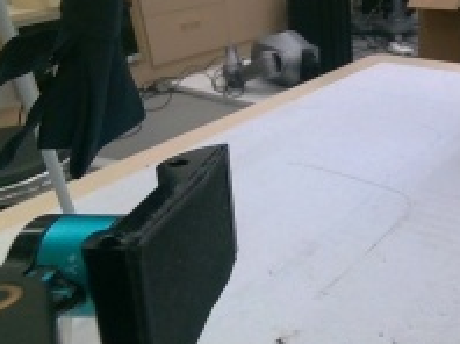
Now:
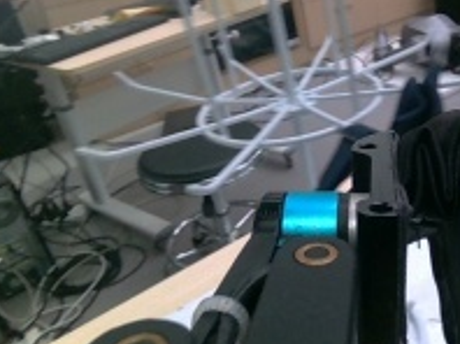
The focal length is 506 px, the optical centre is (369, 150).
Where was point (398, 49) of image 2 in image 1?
[248, 65]
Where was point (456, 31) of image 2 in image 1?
[307, 47]
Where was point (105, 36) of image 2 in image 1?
out of view
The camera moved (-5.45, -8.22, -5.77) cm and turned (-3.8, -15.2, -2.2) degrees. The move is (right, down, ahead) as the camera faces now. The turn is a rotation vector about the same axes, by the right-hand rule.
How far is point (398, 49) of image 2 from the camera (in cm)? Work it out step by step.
Same point in image 1: (248, 65)
Lens distortion: small
Corrected for the turn = (248, 65) rotated by (3.8, 15.2, 2.2) degrees = (388, 31)
Parallax in y = 31 - 49 = -18 px
Pixels from centre = 31 - 150 = -119 px
Depth = (focal length · move down - pixels from centre · move ahead) / parallax = (506 · (-8.22) - (-119) · (-5.77)) / (-18) = (-4159.32 - 686.63) / (-18) = -4845.95 / (-18) = 269.2 cm
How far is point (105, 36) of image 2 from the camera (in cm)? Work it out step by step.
Same point in image 1: out of view, so can't triangulate
Depth by eye ≈ 142.0 cm
